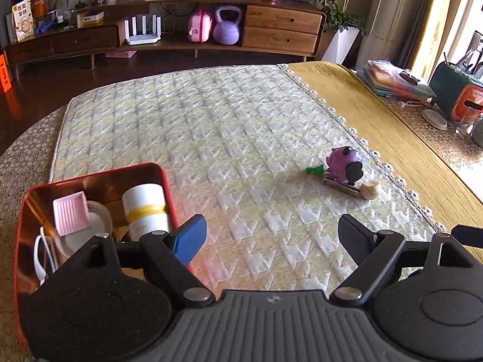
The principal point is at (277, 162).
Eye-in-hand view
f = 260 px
Prompt: Measured from the camera, what are the coordinates of the purple toy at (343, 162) along x right, y down, z forward? Please use mm.
Response: 94, 7, 335

